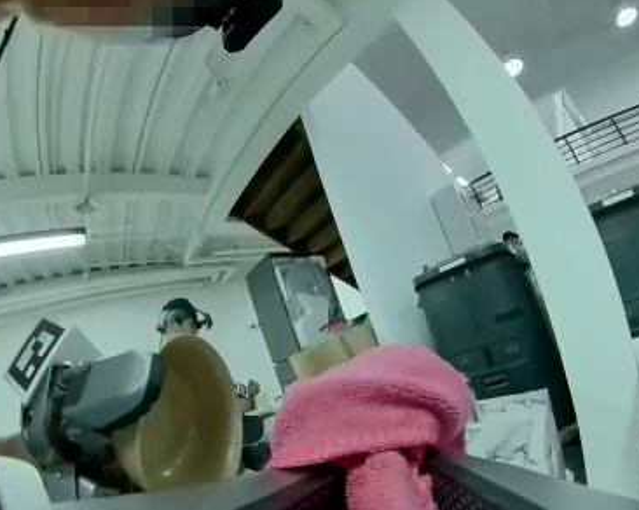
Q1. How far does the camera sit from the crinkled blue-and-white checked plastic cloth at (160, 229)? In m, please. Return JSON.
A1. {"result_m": null}

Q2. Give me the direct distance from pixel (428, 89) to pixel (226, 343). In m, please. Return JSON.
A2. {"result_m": 4.92}

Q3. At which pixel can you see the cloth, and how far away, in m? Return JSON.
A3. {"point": [377, 456], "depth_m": 0.07}

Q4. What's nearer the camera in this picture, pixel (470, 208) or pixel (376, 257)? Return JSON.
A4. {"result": "pixel (376, 257)"}

